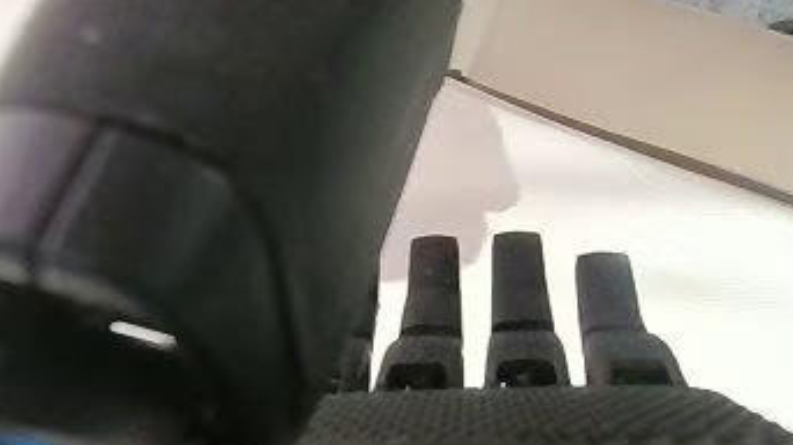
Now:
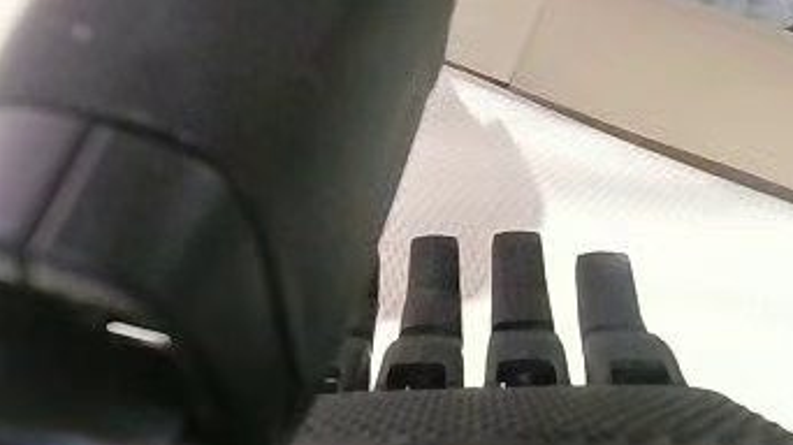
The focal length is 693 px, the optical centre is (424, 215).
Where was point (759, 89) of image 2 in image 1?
[703, 74]
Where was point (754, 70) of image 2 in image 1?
[699, 56]
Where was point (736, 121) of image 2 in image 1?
[681, 106]
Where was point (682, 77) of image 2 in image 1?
[630, 64]
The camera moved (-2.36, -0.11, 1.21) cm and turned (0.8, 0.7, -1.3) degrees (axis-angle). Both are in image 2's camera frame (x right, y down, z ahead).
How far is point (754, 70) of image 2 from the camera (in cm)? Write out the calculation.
Match in image 1: (699, 56)
Lens distortion: small
With the camera's turn undone = (699, 56) rotated by (-0.8, -0.7, 1.3) degrees = (692, 73)
Parallax in x = 692 − 754 = -62 px
Pixels from centre = 692 − 424 = 268 px
Depth = (focal length × move right − pixels from centre × move ahead) / parallax = (693 × (-2.36) − 268 × 1.21) / (-62) = (-1635.48 − 324.28) / (-62) = -1959.76 / (-62) = 31.6 cm
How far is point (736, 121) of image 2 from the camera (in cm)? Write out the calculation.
Match in image 1: (681, 106)
Lens distortion: small
With the camera's turn undone = (681, 106) rotated by (-0.8, -0.7, 1.3) degrees = (673, 122)
Parallax in x = 673 − 736 = -63 px
Pixels from centre = 673 − 424 = 249 px
Depth = (focal length × move right − pixels from centre × move ahead) / parallax = (693 × (-2.36) − 249 × 1.21) / (-63) = (-1635.48 − 301.29) / (-63) = -1936.77 / (-63) = 30.7 cm
